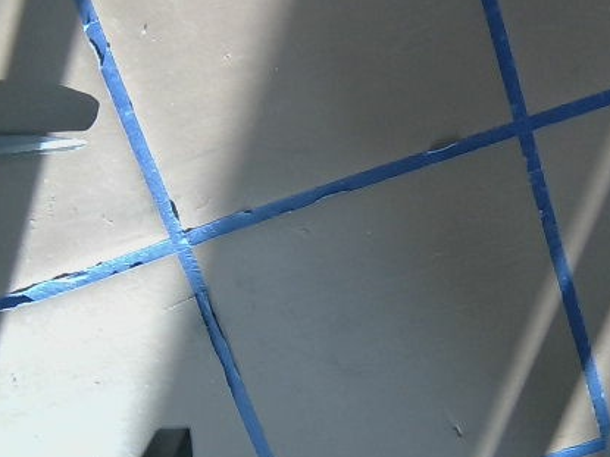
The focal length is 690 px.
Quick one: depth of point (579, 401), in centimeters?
Looking through the camera, point (579, 401) is about 46.9 centimetres away.

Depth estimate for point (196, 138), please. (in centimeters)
Point (196, 138) has a depth from the camera of 44.8 centimetres.

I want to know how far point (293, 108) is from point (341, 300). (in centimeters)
A straight line from point (293, 108) to point (341, 300) would be 13.1 centimetres long.

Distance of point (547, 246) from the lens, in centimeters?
From the viewpoint of this photo, point (547, 246) is 45.1 centimetres away.

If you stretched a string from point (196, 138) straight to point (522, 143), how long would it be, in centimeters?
As the crow flies, point (196, 138) to point (522, 143) is 21.0 centimetres.

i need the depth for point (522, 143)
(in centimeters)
The distance between the camera and point (522, 143) comes out to 44.0 centimetres.

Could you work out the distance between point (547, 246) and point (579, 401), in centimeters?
Point (547, 246) and point (579, 401) sit about 11.7 centimetres from each other.

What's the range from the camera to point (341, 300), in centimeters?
The camera depth at point (341, 300) is 46.3 centimetres.

